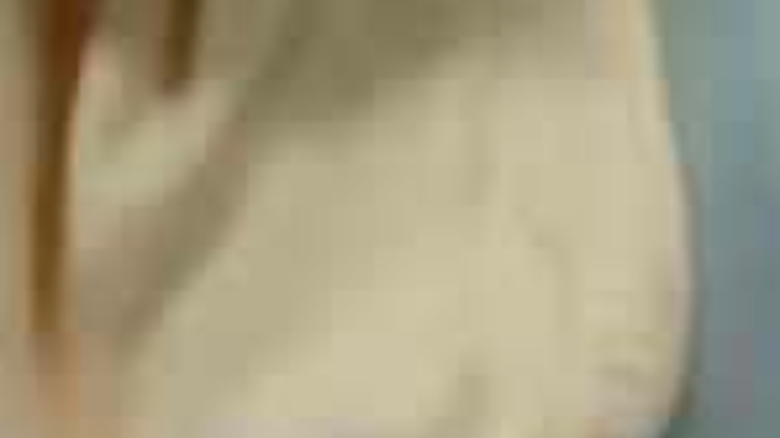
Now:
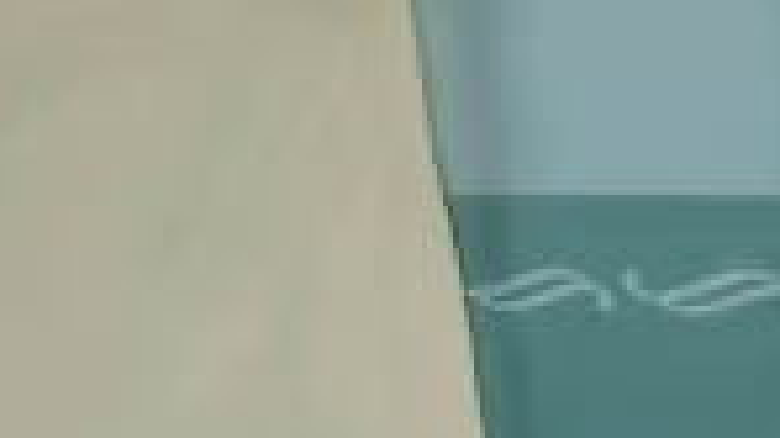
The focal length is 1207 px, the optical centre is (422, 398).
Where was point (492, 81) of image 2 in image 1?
out of view
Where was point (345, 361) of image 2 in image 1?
out of view
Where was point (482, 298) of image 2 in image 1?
out of view
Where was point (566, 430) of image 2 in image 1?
out of view
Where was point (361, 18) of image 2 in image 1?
out of view
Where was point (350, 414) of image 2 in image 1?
out of view
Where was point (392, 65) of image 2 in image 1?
out of view
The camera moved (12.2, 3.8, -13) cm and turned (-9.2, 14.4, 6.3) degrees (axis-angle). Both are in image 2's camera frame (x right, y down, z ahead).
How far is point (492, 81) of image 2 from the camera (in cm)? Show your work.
Same point in image 1: out of view, so can't triangulate
Depth by eye ≈ 22.3 cm
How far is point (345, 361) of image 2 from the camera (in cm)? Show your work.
Same point in image 1: out of view, so can't triangulate
Depth by eye ≈ 27.0 cm
